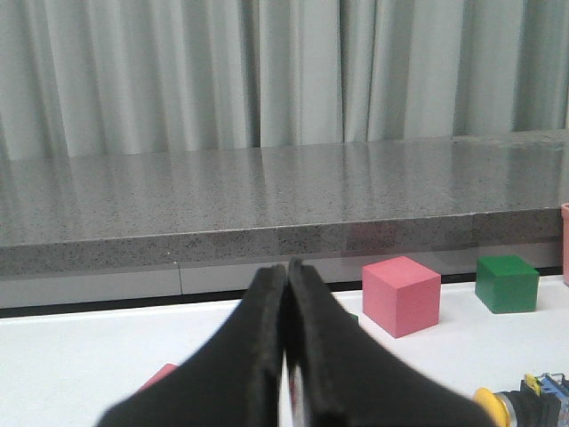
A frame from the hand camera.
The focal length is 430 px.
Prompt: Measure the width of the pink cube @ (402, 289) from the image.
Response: 8.4 cm

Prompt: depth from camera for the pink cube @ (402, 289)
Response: 45.7 cm

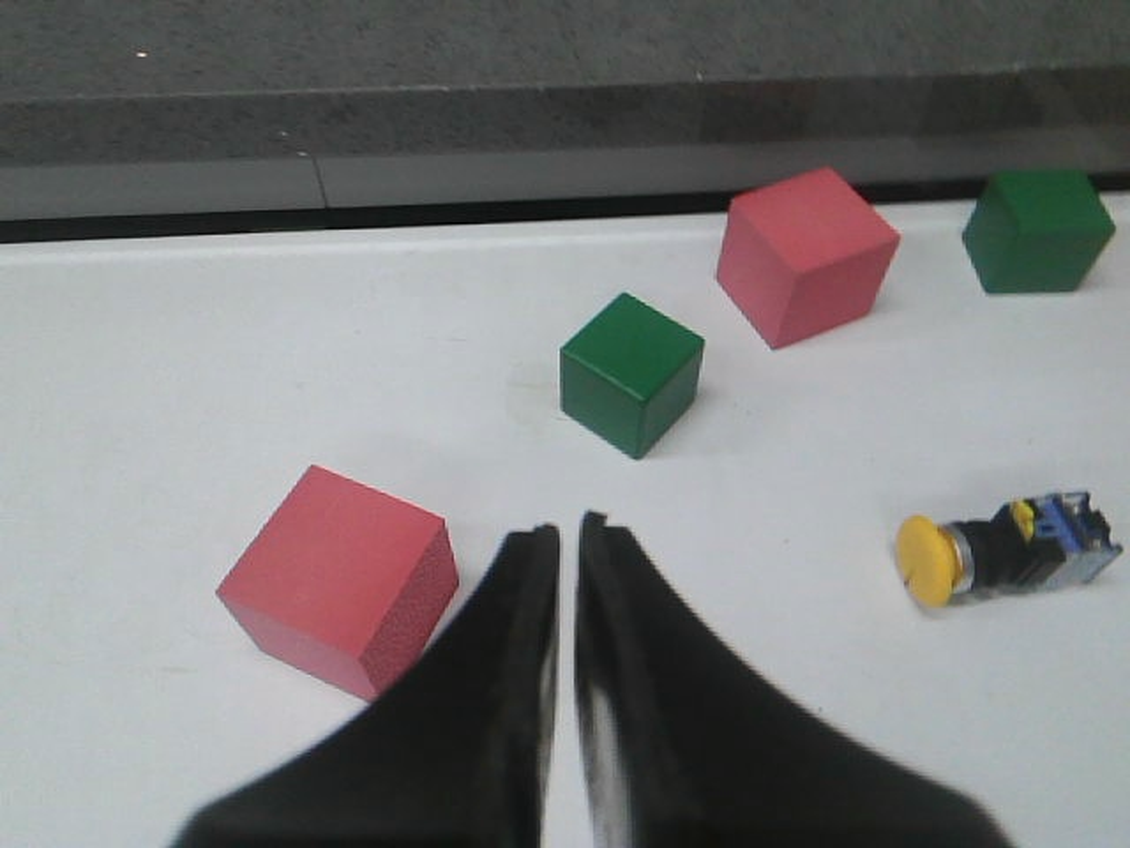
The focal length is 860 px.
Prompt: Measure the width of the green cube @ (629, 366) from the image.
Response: 6.7 cm

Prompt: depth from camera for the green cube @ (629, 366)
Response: 38.9 cm

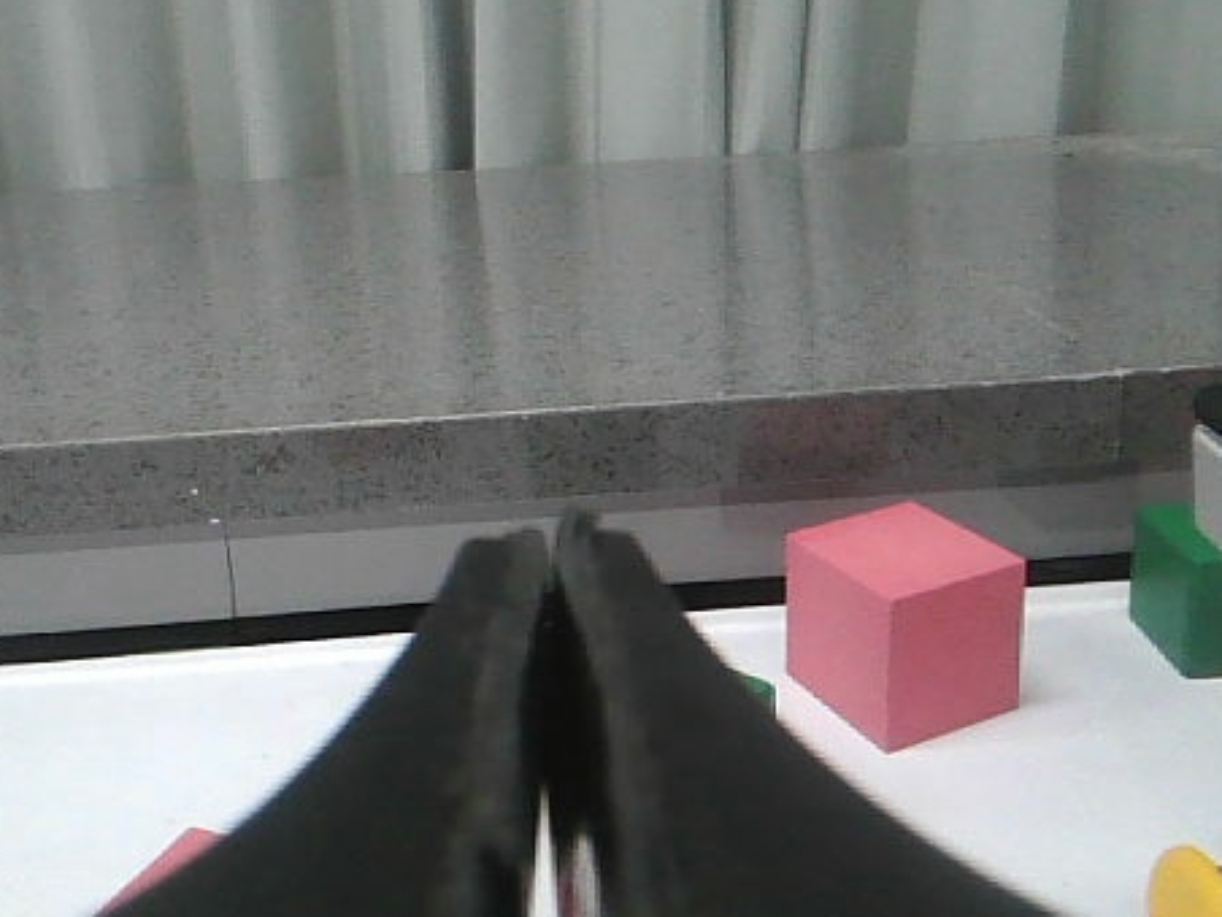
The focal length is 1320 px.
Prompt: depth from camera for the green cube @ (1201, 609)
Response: 49.6 cm

